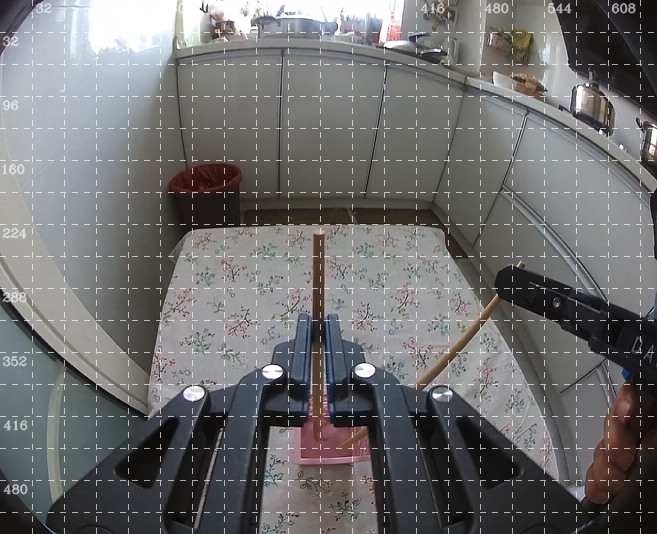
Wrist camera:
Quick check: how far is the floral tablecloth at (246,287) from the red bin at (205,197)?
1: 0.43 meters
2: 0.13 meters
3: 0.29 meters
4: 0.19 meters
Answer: 1
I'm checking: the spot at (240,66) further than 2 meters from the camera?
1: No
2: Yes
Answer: 1
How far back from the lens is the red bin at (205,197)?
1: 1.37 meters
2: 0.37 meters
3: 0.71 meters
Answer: 3
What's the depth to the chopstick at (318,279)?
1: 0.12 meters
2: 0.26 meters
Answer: 1
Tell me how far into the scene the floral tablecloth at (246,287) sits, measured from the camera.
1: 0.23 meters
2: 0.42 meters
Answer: 2
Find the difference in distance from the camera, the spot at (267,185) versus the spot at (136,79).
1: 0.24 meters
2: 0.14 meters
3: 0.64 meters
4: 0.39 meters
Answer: 3
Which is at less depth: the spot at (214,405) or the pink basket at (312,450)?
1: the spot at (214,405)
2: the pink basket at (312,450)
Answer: 1
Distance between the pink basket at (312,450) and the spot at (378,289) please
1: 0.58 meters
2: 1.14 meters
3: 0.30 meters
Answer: 3
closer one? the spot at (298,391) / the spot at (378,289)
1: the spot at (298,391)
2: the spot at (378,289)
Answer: 1
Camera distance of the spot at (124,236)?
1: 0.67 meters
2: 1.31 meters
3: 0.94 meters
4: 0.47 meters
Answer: 4
